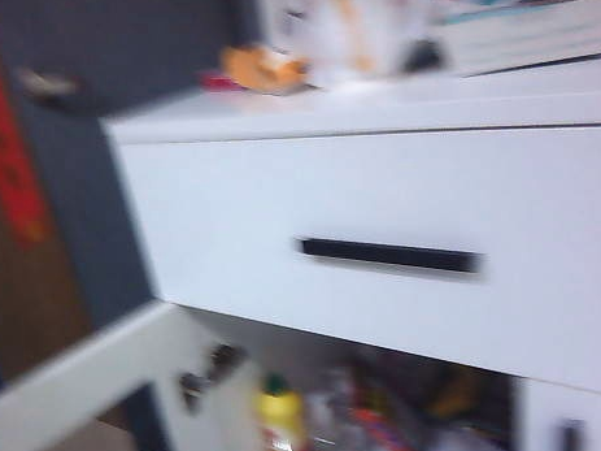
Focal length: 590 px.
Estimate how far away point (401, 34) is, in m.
0.477
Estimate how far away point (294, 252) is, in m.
0.539
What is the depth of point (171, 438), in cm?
73.9
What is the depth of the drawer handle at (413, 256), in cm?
48.1
